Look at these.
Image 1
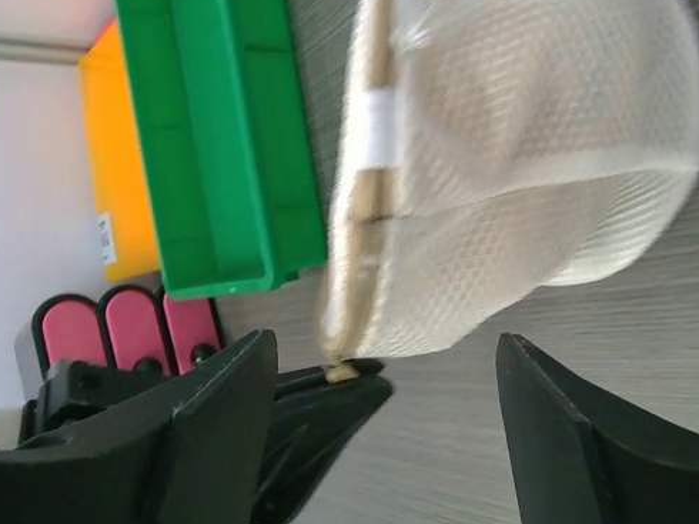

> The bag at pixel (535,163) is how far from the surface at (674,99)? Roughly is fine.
About 8 cm.
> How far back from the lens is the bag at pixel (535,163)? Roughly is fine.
About 18 cm.
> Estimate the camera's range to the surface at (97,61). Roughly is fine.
About 77 cm.
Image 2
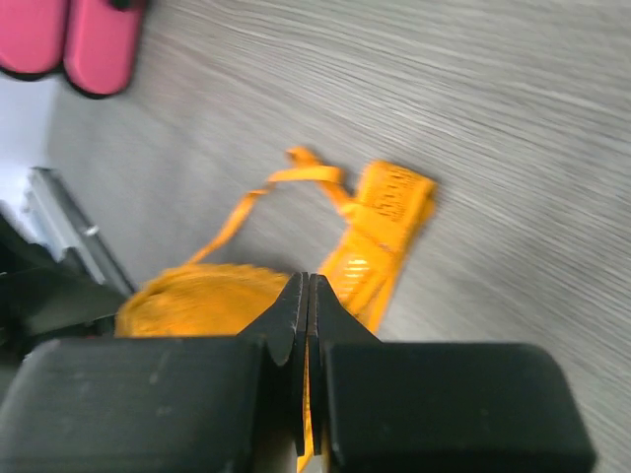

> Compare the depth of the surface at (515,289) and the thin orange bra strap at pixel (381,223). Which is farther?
The thin orange bra strap at pixel (381,223).
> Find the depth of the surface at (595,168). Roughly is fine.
About 15 cm.
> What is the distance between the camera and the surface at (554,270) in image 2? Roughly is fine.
About 16 cm.
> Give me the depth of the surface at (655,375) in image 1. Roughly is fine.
About 26 cm.
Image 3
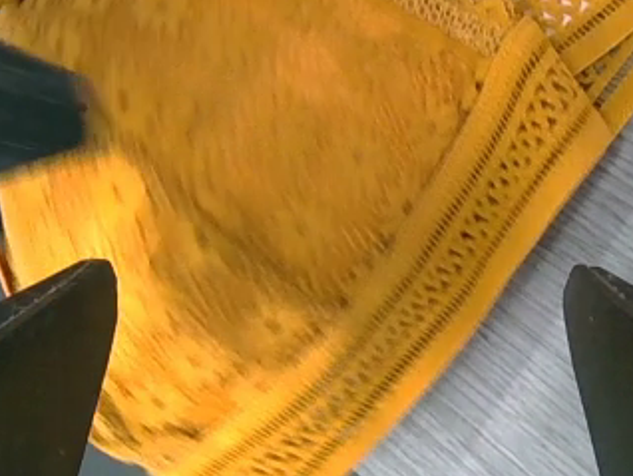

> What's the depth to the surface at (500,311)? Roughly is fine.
About 20 cm.
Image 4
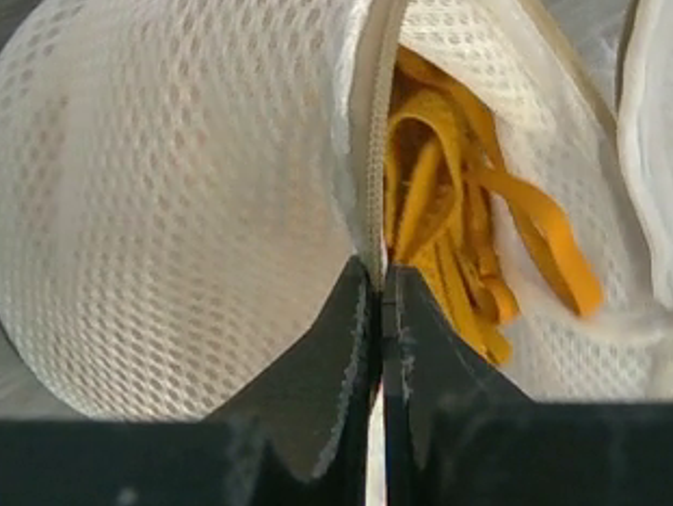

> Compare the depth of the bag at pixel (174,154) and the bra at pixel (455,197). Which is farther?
The bra.
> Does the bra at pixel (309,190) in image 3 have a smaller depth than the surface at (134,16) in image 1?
Yes.
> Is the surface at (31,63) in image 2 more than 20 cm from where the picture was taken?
Yes.
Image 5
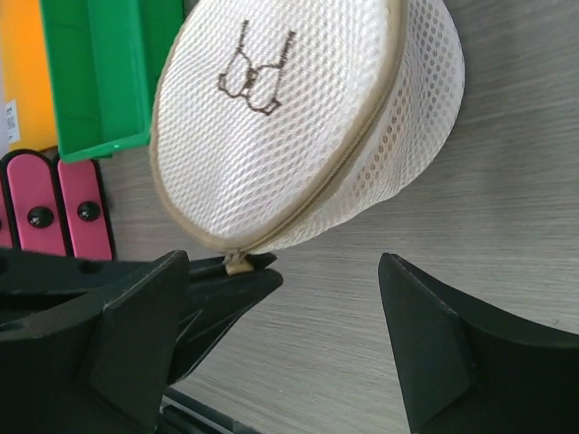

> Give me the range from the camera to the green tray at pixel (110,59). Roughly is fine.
About 51 cm.
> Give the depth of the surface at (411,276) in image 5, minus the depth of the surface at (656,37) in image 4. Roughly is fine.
-6 cm.
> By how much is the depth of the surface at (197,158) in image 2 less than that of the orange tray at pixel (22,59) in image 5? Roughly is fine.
31 cm.
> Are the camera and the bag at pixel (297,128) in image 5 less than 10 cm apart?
No.
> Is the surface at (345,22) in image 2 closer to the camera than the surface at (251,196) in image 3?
No.
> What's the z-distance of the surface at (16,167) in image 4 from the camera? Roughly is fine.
About 22 cm.
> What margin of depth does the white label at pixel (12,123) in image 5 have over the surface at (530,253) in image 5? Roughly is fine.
About 44 cm.
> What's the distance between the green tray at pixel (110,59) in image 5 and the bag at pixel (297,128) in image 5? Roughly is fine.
About 46 cm.
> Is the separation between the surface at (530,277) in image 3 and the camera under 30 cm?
Yes.
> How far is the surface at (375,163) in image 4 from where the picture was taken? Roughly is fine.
About 15 cm.
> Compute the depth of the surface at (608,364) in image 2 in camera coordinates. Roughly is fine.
About 15 cm.
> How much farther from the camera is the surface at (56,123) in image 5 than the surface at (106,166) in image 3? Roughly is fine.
34 cm.
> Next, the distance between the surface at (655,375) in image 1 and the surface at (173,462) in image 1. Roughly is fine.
About 25 cm.
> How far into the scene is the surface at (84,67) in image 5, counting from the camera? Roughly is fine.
About 53 cm.
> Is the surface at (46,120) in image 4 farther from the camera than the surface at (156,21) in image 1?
No.
